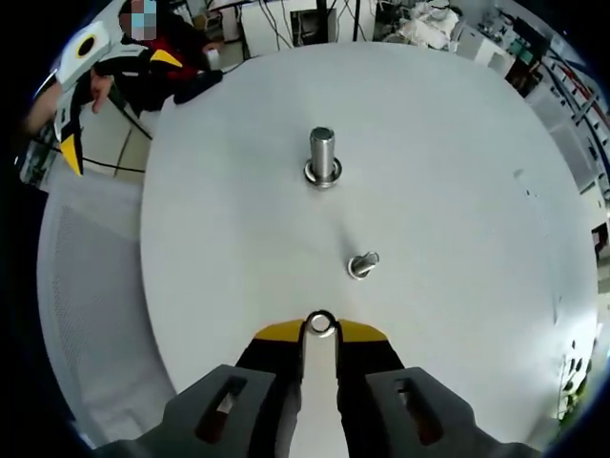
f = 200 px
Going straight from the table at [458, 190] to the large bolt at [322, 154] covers 17.6 centimetres.
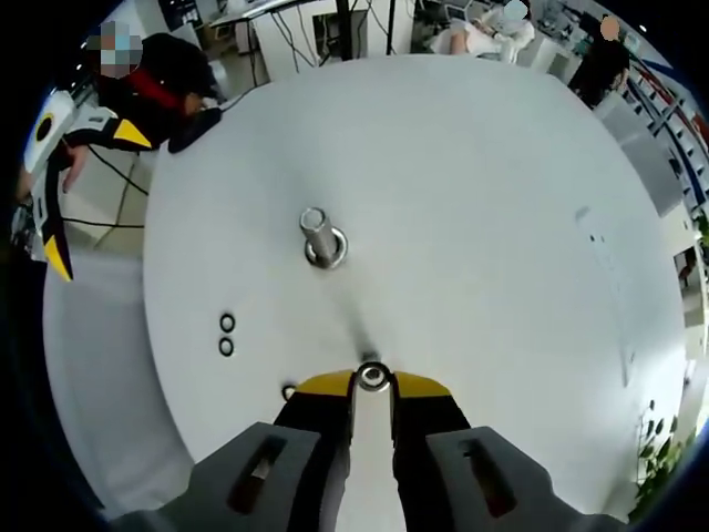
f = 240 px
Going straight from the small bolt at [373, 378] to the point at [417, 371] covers 7.3 centimetres.
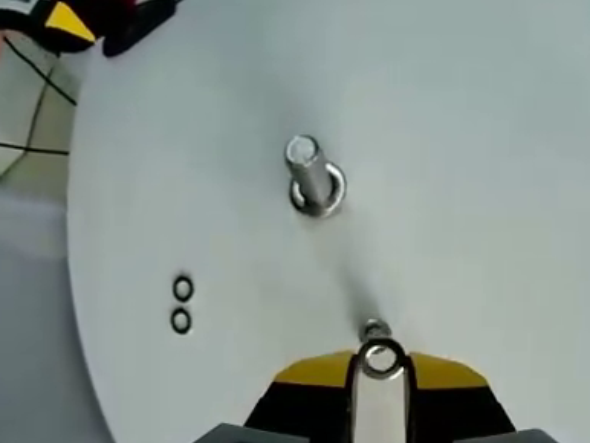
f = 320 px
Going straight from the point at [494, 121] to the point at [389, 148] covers 9.0 centimetres.
